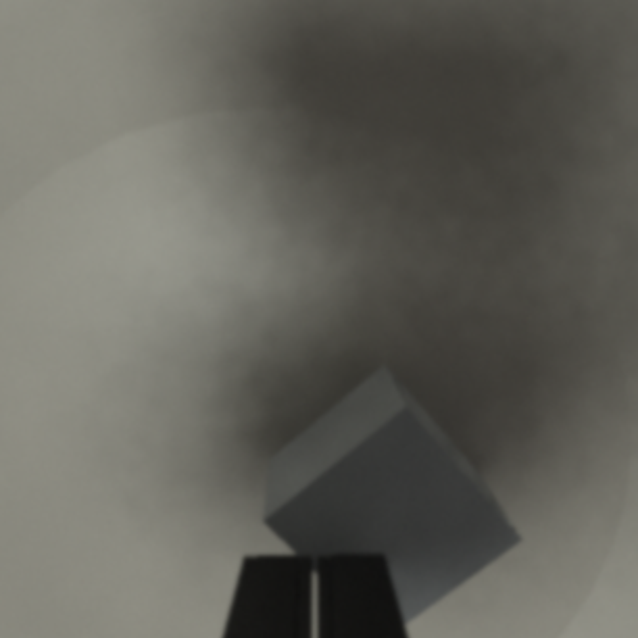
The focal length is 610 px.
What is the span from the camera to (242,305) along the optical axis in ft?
0.364

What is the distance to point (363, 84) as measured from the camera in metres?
0.103

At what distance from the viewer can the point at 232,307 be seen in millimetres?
111

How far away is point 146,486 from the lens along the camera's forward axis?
117 mm

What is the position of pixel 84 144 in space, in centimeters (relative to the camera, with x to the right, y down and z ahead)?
(-3.9, -2.8, 10.5)

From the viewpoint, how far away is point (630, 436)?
0.118m

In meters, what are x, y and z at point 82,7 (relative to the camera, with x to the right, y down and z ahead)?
(-0.035, -0.045, 0.096)

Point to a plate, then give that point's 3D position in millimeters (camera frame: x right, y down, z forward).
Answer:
(249, 211), at (-12, -18, 108)

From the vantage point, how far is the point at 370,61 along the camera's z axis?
102mm

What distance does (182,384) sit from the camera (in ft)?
0.372

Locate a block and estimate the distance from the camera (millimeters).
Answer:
(386, 495), 93 millimeters

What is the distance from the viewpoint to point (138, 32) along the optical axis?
0.323ft
